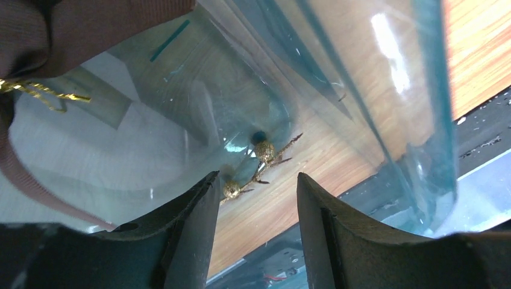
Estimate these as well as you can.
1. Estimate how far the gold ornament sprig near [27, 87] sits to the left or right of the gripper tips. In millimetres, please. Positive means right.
-86
